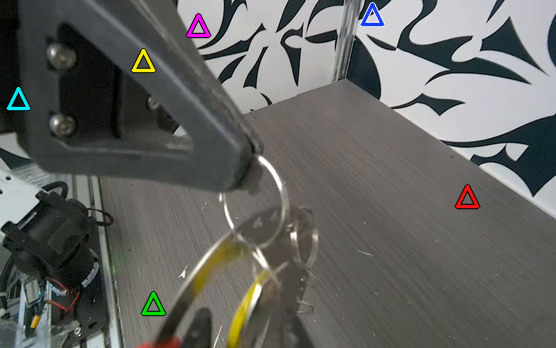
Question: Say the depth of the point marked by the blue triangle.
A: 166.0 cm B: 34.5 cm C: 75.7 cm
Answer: C

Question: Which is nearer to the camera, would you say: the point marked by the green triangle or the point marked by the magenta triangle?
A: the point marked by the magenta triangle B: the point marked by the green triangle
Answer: B

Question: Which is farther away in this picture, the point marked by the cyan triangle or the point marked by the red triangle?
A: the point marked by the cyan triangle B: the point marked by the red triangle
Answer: B

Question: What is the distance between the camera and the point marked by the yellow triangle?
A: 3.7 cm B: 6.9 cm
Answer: B

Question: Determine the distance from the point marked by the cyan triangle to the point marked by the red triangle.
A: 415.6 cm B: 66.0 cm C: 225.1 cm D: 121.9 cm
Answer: B

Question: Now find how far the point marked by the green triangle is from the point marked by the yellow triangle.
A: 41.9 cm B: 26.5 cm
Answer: A

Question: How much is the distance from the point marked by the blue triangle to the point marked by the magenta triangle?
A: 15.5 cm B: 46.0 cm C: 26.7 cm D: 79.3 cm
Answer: B

